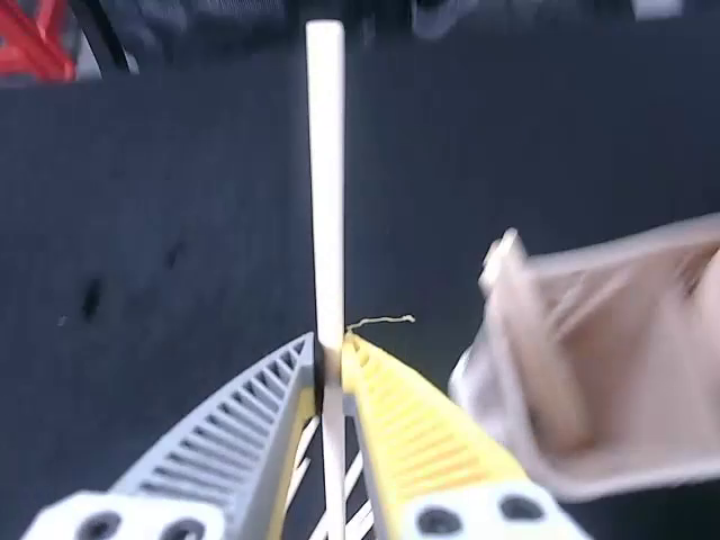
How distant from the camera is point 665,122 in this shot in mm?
378

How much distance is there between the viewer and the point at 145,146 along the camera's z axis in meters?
0.410

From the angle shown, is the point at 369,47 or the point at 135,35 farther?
the point at 135,35

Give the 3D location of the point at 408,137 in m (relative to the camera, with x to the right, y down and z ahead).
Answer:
(0.047, -0.096, 0.393)

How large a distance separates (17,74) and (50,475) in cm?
122.7

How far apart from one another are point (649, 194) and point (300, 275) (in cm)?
25.2

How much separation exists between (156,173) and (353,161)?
0.506ft

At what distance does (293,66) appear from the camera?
42.3 centimetres

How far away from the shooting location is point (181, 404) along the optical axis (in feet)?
1.115

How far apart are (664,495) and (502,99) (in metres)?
0.287

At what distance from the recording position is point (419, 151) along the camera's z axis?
1.275 ft

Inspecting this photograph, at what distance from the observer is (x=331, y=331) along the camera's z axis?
12.5 cm

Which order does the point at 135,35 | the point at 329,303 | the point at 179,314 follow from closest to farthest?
the point at 329,303 < the point at 179,314 < the point at 135,35

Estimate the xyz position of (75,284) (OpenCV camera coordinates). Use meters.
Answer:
(-0.198, 0.015, 0.376)

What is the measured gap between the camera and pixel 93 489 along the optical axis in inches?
12.81

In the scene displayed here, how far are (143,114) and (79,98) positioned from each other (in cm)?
6.1

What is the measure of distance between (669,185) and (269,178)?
289mm

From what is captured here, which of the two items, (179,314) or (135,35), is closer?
(179,314)

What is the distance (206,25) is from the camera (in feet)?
2.073

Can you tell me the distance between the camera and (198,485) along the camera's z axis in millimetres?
81

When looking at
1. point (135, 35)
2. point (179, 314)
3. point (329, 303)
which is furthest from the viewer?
point (135, 35)

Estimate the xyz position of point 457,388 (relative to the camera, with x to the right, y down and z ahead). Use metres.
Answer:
(0.070, 0.080, 0.326)

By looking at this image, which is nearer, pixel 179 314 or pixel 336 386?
pixel 336 386
